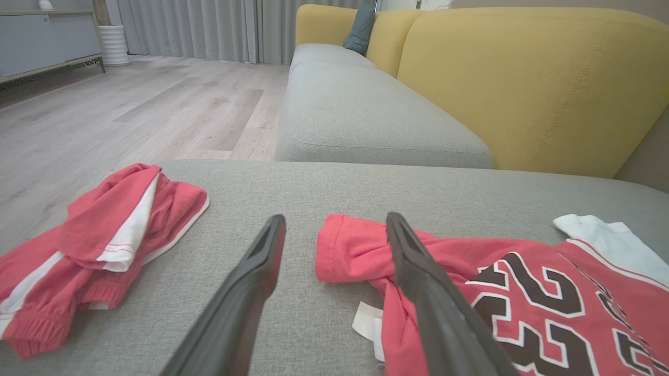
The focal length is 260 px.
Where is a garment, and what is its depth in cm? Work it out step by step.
Pixel: (73, 268)
Opposite edges: (67, 217), (124, 293)
Span in the image = sqrt((124 - 67)^2 + (293 - 217)^2) = 95 px
Actual span ≈ 7.0 cm
Depth = focal length * actual span / span in the image = 260 * 7.0 / 95 = 19.2 cm
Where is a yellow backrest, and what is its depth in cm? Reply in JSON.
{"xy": [546, 76], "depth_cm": 56.4}
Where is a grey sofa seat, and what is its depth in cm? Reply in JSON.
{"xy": [458, 202], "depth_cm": 34.5}
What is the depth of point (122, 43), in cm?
248.3
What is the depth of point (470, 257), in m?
0.21
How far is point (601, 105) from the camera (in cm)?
52.3
